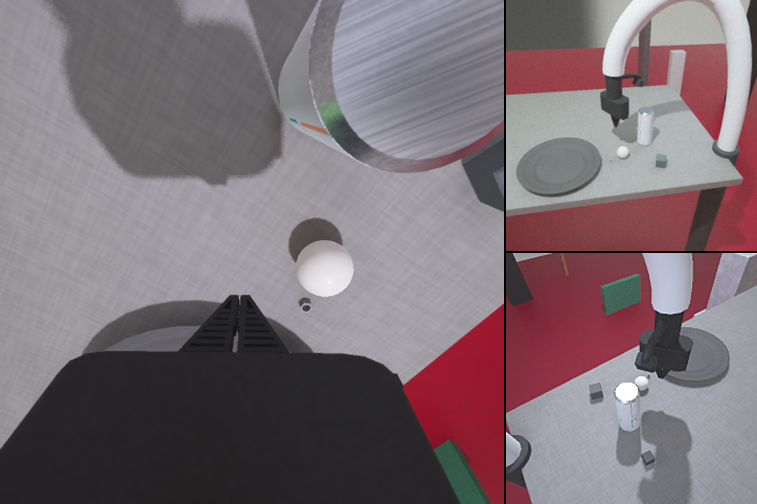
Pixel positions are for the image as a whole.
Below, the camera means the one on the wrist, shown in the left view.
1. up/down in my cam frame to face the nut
Down, in the image.
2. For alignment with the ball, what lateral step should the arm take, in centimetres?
5.2 centimetres to the right to line up with the ball.
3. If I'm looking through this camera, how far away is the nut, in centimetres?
Estimated at 25.1 centimetres.
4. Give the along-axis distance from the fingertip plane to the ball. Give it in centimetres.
Estimated 4.9 centimetres.
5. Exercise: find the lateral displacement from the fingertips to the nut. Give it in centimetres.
5.0 centimetres to the right to line up with the nut.
